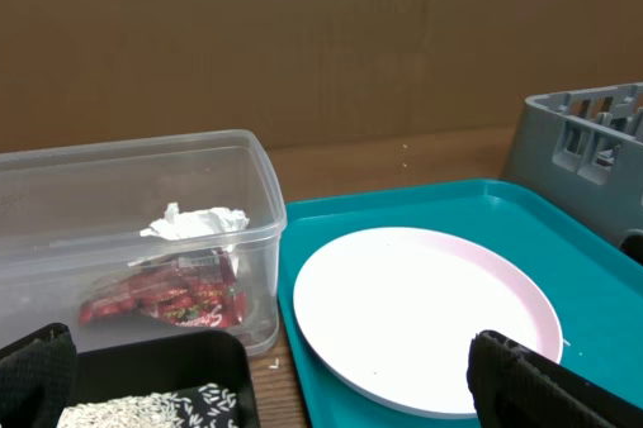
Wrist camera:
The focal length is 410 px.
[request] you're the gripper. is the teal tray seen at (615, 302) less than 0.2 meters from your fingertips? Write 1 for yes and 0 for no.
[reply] 0
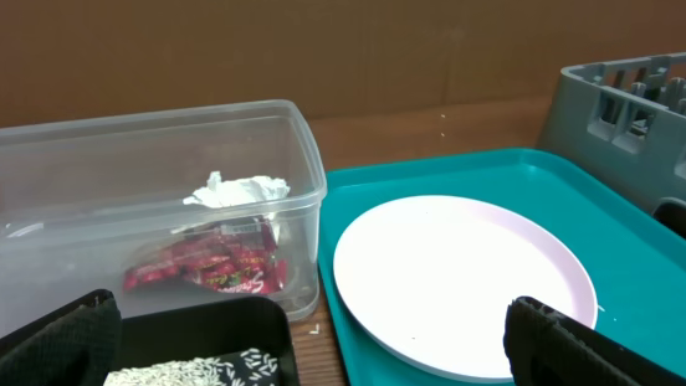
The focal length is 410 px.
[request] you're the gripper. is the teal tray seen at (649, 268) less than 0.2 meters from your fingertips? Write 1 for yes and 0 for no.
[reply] 0
